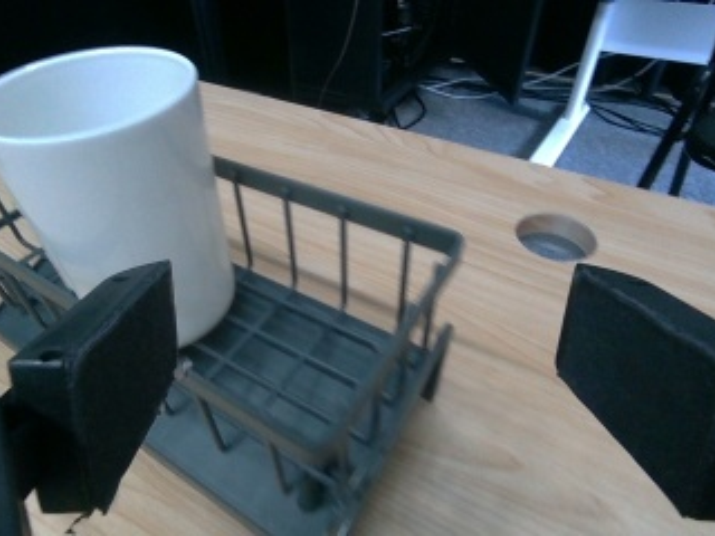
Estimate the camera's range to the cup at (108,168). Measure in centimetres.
Approximately 13.6 centimetres.
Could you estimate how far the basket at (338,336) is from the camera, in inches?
Approximately 8.5 inches.
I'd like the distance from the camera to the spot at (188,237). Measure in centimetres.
Approximately 17.1 centimetres.
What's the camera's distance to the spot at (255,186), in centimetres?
Approximately 20.4 centimetres.
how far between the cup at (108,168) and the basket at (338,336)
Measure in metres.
Approximately 0.119 metres.
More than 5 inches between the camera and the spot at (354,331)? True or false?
True.
